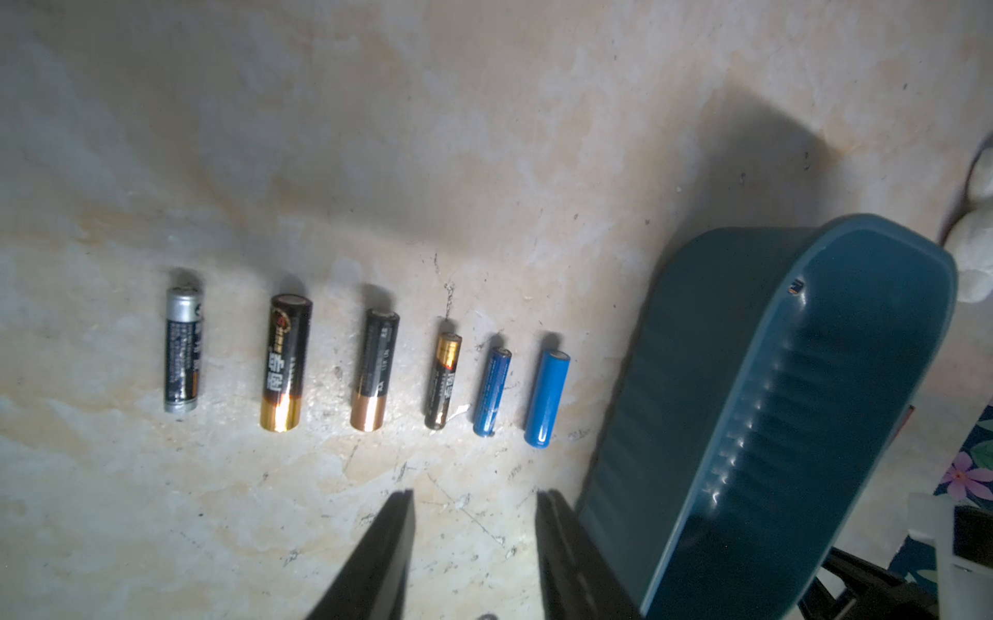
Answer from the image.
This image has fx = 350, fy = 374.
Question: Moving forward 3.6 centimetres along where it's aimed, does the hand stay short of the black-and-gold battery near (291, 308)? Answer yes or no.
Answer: yes

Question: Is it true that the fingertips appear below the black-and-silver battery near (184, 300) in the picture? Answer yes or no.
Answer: Yes.

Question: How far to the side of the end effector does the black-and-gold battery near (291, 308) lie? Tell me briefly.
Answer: 6.9 centimetres to the left or so.

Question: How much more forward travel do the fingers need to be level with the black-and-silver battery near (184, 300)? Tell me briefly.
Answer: That'd be 4.3 centimetres.

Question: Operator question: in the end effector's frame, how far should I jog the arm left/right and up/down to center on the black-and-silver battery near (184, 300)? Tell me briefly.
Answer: Go 10.0 centimetres to the left and 3.9 centimetres up.

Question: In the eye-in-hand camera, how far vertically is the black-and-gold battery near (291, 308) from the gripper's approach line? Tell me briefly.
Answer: You need 3.3 centimetres up.

